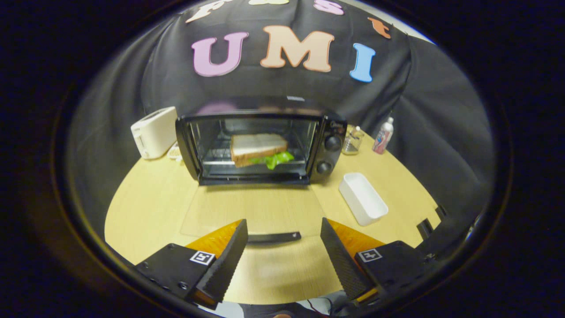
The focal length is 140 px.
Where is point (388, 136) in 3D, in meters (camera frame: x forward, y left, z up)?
(0.505, -0.446, 0.140)

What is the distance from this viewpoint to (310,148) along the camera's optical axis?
0.989 feet

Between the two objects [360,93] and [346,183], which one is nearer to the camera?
[346,183]

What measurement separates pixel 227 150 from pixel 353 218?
1.190ft

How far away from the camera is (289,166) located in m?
0.35

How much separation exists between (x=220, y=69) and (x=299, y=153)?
616 mm

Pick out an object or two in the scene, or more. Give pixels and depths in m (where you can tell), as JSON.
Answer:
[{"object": "spray bottle", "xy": [383, 136], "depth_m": 0.518}, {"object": "white toaster", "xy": [154, 131]}, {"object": "black toaster oven", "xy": [329, 132], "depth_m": 0.267}, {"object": "table", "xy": [145, 207]}, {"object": "small glass jar", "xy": [353, 140]}, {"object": "sandwich", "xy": [258, 148], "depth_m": 0.282}]

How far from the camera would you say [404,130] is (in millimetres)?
757

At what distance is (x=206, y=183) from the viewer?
28.1cm

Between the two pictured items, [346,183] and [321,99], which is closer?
[346,183]

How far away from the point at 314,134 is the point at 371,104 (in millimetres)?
774

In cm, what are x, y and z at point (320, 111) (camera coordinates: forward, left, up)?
(27.7, -7.2, 12.7)

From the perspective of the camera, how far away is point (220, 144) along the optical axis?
37.1cm

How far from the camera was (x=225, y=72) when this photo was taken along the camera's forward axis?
20.00 inches

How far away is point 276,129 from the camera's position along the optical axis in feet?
1.46

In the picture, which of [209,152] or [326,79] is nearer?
[209,152]

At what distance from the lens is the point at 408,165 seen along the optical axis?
0.77m

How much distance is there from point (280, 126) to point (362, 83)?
0.66 meters
